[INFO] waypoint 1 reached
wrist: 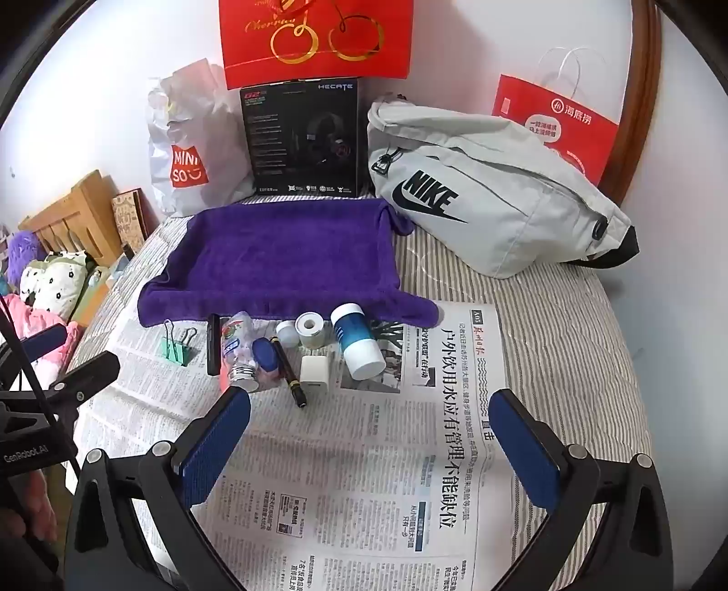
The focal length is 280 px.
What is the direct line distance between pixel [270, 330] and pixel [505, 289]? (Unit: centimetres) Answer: Straight-line distance, pixel [270, 330] to pixel [505, 289]: 31.7 cm.
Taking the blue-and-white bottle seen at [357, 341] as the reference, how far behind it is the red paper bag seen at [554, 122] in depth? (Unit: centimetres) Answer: The red paper bag seen at [554, 122] is farther from the camera than the blue-and-white bottle seen at [357, 341] by 4.0 cm.
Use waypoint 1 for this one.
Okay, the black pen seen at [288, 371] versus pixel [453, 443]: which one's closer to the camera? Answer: For the black pen seen at [288, 371] versus pixel [453, 443], closer to the camera is pixel [453, 443].
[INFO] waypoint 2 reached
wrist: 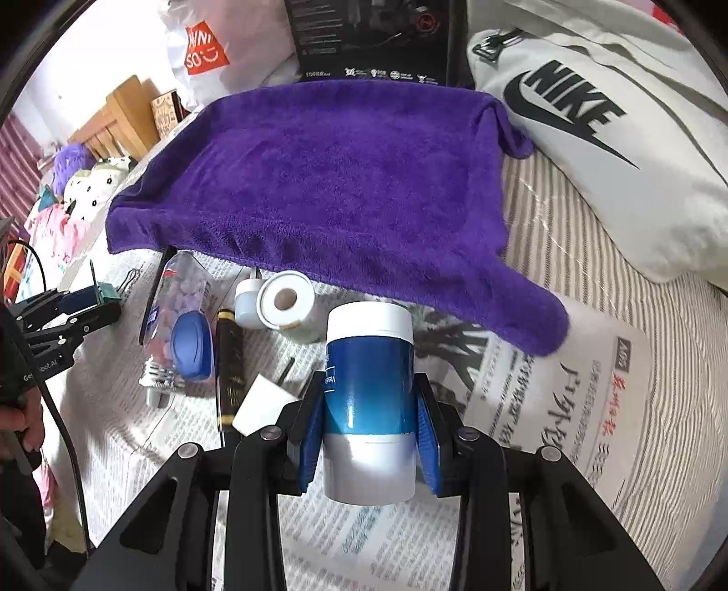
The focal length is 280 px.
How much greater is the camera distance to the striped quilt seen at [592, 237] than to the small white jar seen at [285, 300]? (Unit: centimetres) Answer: Seen from the camera, the striped quilt seen at [592, 237] lies further off than the small white jar seen at [285, 300] by about 3.3 cm.
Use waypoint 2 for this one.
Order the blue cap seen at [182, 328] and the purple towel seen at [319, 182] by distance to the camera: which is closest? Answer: Of the blue cap seen at [182, 328] and the purple towel seen at [319, 182], nearest the camera position is the blue cap.
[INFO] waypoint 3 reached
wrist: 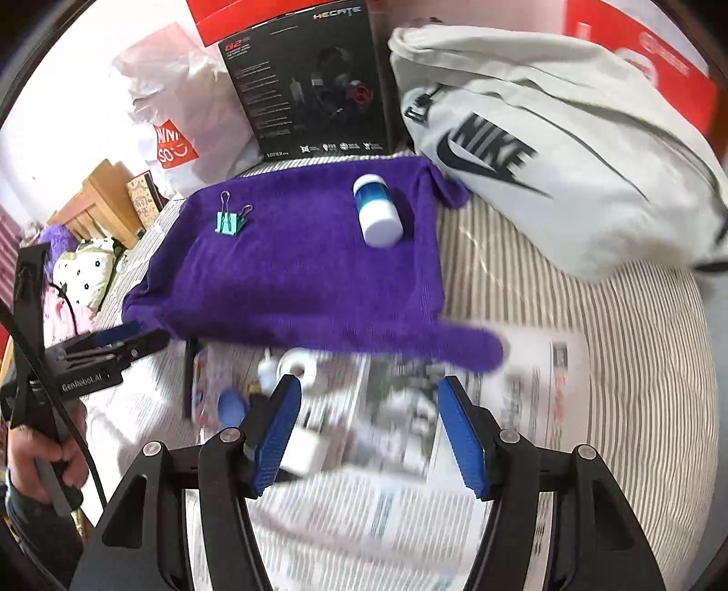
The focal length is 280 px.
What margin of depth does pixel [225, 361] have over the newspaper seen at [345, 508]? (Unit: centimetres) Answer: The depth of pixel [225, 361] exceeds that of the newspaper seen at [345, 508] by 7.3 cm.
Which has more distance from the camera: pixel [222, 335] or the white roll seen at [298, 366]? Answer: Of the white roll seen at [298, 366] and pixel [222, 335], the more remote from the camera is pixel [222, 335].
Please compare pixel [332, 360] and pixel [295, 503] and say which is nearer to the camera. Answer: Between pixel [295, 503] and pixel [332, 360], the nearer to the camera turns out to be pixel [295, 503].
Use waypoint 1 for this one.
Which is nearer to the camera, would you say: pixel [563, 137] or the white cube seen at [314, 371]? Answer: In the depth comparison of pixel [563, 137] and the white cube seen at [314, 371], the closer one is the white cube seen at [314, 371].
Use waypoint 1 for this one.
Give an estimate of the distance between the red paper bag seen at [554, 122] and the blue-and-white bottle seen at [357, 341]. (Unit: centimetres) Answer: Taking depth into account, the red paper bag seen at [554, 122] and the blue-and-white bottle seen at [357, 341] are 46.3 cm apart.
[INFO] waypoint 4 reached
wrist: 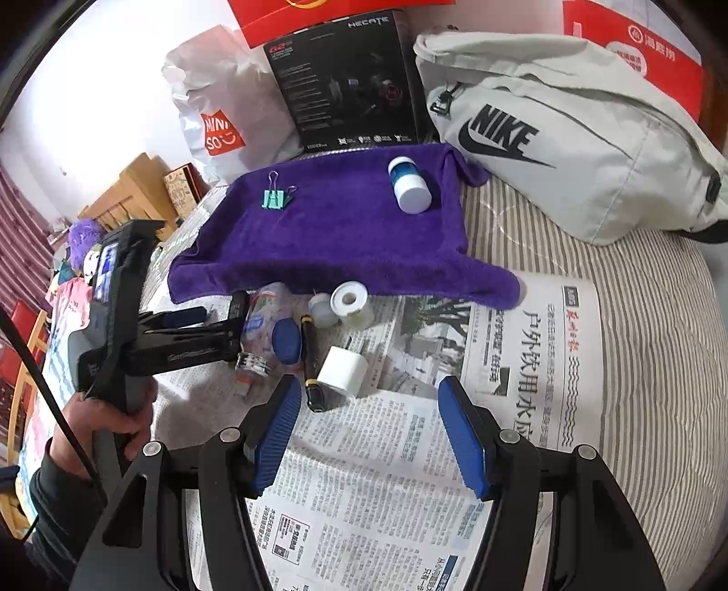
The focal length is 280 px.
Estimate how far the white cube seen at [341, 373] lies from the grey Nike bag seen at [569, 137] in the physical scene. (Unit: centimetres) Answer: In the real scene, the grey Nike bag seen at [569, 137] and the white cube seen at [341, 373] are separated by 28.1 cm, point to point.
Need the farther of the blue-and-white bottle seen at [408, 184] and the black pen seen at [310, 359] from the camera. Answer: Between the blue-and-white bottle seen at [408, 184] and the black pen seen at [310, 359], the one lying at greater depth is the blue-and-white bottle.
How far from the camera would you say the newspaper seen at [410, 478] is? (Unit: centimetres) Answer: The newspaper seen at [410, 478] has a depth from the camera of 15.2 cm.
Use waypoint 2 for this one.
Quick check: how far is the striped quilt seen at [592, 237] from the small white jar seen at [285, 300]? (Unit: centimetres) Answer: The 3D distance between the striped quilt seen at [592, 237] and the small white jar seen at [285, 300] comes to 22.1 cm.
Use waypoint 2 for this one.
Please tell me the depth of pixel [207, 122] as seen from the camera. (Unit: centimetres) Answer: The distance between the lens and pixel [207, 122] is 24.2 cm.
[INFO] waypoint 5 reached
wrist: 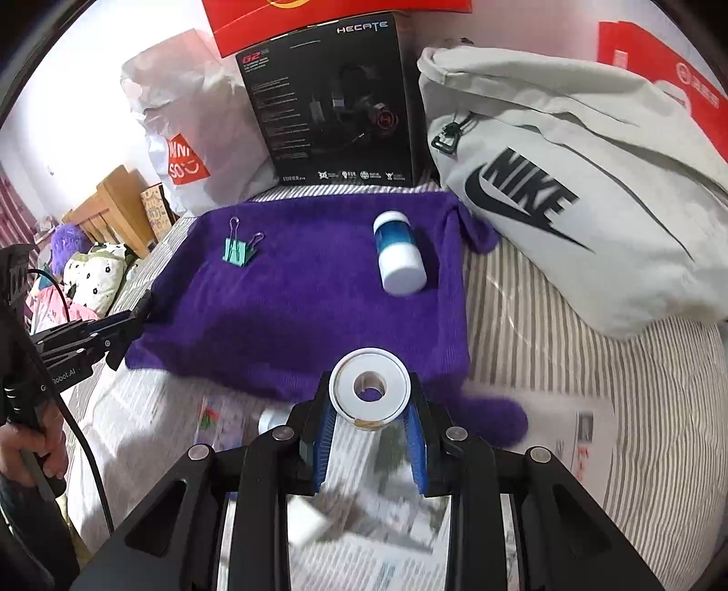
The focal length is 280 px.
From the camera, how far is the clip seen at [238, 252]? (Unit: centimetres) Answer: The depth of the clip seen at [238, 252] is 28.9 cm.
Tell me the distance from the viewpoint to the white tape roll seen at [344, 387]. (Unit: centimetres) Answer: The white tape roll seen at [344, 387] has a depth from the camera of 9.9 cm.
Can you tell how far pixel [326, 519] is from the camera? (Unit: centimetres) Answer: Measured from the camera, pixel [326, 519] is 13.0 cm away.
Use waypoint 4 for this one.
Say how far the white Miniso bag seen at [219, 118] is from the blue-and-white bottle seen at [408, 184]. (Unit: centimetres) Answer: Straight-line distance, the white Miniso bag seen at [219, 118] to the blue-and-white bottle seen at [408, 184]: 32.7 cm.
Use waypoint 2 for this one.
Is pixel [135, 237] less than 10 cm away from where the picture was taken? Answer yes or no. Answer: no
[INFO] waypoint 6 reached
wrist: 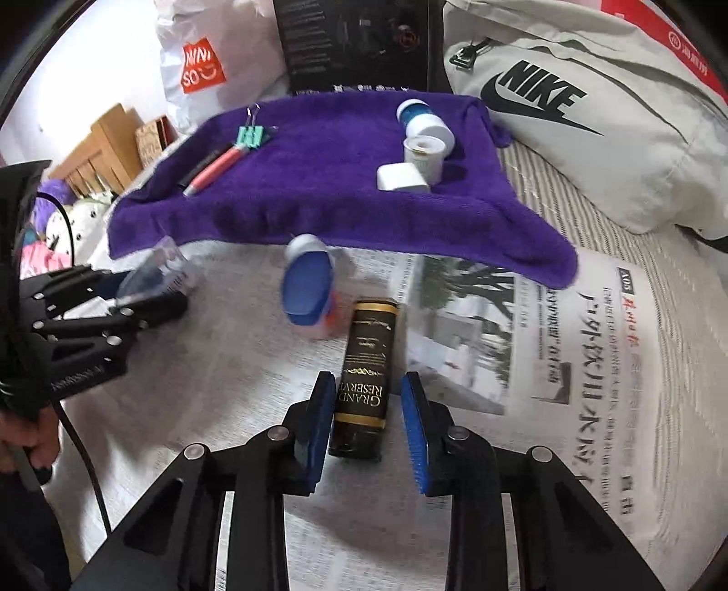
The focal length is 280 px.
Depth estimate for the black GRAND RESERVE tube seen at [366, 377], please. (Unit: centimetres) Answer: Judging by eye, the black GRAND RESERVE tube seen at [366, 377] is 11.5 cm from the camera.
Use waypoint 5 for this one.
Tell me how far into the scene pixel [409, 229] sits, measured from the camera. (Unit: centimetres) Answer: Seen from the camera, pixel [409, 229] lies at a depth of 23.8 cm.
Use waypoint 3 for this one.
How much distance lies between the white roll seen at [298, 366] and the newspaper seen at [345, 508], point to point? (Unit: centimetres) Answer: The white roll seen at [298, 366] and the newspaper seen at [345, 508] are 10.5 cm apart.
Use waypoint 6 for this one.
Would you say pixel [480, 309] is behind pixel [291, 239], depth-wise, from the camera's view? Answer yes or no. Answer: no
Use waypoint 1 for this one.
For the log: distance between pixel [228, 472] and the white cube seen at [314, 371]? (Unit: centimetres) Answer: The estimated distance from the white cube seen at [314, 371] to pixel [228, 472] is 13.1 cm.
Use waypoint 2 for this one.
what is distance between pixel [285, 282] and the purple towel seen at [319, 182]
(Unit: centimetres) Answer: The distance from pixel [285, 282] to the purple towel seen at [319, 182] is 10.2 cm.
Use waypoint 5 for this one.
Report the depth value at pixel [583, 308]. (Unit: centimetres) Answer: Measured from the camera, pixel [583, 308] is 18.6 cm away.
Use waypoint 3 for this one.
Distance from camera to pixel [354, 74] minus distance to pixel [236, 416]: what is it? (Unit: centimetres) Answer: Pixel [354, 74] is more remote from the camera than pixel [236, 416] by 8.1 cm.
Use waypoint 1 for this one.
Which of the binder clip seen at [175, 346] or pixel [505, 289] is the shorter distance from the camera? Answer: For the binder clip seen at [175, 346] versus pixel [505, 289], closer to the camera is the binder clip seen at [175, 346].
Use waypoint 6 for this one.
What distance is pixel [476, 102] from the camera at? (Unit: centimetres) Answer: Along the camera's viewing axis, pixel [476, 102] is 20.6 cm out.
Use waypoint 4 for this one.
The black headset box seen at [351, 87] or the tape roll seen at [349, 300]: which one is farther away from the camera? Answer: Of the black headset box seen at [351, 87] and the tape roll seen at [349, 300], the one with the larger depth is the black headset box.
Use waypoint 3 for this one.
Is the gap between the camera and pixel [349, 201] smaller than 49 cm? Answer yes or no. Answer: yes
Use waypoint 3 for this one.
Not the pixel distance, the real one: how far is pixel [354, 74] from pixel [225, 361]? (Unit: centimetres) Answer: Pixel [225, 361] lies at a distance from pixel [354, 74] of about 34.6 cm.
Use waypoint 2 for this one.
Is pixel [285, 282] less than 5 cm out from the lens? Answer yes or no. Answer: no
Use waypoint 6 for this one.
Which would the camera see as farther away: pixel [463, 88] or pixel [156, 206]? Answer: Between pixel [463, 88] and pixel [156, 206], the object deeper in the scene is pixel [463, 88].
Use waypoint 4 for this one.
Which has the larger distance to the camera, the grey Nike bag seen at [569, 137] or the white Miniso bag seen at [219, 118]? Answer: Seen from the camera, of the grey Nike bag seen at [569, 137] and the white Miniso bag seen at [219, 118] the further one is the white Miniso bag.
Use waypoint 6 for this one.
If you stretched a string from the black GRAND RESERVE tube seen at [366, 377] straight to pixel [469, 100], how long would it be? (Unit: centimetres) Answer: From the black GRAND RESERVE tube seen at [366, 377] to pixel [469, 100] it is 27.4 cm.
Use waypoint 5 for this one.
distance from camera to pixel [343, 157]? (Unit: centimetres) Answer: The depth of pixel [343, 157] is 32.8 cm.
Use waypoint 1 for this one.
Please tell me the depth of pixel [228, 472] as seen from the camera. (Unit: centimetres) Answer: From where the picture was taken, pixel [228, 472] is about 19.8 cm away.
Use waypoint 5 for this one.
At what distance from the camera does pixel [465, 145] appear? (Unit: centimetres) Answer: The distance from the camera to pixel [465, 145] is 23.4 cm.
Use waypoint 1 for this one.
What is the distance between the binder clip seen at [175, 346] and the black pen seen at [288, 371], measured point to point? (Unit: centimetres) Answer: Measured in 3D, the distance from the binder clip seen at [175, 346] to the black pen seen at [288, 371] is 15.2 cm.
